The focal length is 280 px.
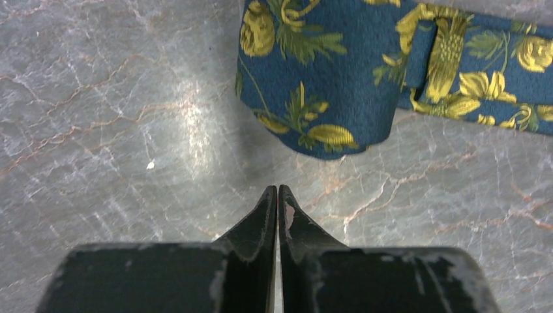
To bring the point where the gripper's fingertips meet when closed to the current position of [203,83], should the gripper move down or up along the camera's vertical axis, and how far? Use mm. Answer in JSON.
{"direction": "up", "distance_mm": 58}

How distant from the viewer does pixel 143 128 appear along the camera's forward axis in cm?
15.2

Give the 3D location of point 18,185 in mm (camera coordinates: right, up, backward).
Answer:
(-145, -16, -154)

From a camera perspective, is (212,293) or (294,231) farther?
(294,231)

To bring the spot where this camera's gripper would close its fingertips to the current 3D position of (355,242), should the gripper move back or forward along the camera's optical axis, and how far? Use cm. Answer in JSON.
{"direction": "forward", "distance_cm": 3.6}

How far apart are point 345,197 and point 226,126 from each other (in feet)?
0.277

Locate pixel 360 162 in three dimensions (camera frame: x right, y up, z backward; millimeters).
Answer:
(48, -3, -170)

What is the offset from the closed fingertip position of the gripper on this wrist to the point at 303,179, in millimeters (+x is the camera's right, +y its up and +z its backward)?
(16, 5, -20)

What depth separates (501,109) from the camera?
0.161m

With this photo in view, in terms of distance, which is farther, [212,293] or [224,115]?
[224,115]

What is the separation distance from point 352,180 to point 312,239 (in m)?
0.100

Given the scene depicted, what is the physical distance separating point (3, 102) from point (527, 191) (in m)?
0.315

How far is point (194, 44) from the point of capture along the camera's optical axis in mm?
143

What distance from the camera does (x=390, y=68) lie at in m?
0.087

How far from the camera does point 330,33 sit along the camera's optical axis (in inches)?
3.25

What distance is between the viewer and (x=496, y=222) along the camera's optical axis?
7.57 inches

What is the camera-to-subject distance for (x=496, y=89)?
152 millimetres

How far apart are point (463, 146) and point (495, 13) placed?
0.247 feet

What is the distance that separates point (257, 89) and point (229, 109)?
5.2 centimetres

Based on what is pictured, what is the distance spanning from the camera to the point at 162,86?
0.484 ft

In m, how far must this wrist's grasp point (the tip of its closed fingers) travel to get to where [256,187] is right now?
0.023

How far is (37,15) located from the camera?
0.134m

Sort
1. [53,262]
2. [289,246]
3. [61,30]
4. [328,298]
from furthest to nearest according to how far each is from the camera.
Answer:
1. [53,262]
2. [61,30]
3. [289,246]
4. [328,298]

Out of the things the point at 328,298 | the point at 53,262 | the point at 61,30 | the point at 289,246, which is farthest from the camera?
the point at 53,262

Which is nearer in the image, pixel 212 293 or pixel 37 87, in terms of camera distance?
pixel 212 293

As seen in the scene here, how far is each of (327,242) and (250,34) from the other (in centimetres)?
7.5

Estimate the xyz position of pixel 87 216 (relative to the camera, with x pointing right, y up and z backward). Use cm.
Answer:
(-11.3, -3.4, -16.3)
